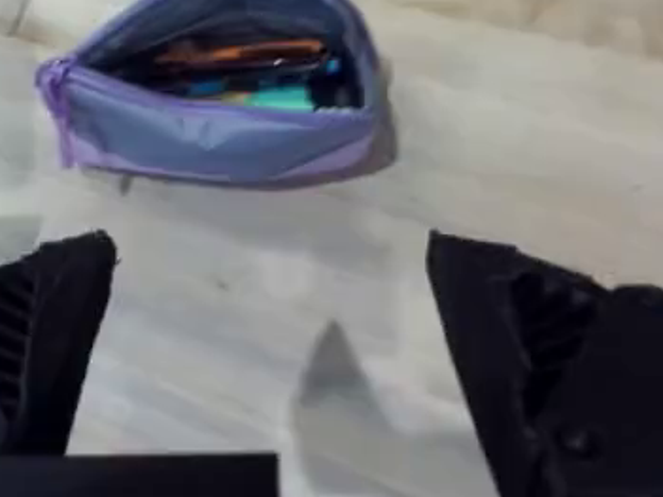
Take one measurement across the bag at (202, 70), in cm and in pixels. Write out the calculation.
Physical span: about 19.3 cm
Edges: (40, 70), (378, 70)
Apparent span = 378 - 40 = 338 px
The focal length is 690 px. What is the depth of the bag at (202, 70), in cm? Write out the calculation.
Depth = focal length * physical span / apparent span = 690 * 19.3 / 338 = 39.4 cm
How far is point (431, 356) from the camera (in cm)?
39.1
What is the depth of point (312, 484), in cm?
39.0
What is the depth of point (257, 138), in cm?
36.6
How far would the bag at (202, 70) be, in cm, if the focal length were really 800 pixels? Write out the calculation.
Depth = focal length * physical span / apparent span = 800 * 19.3 / 338 = 45.7 cm
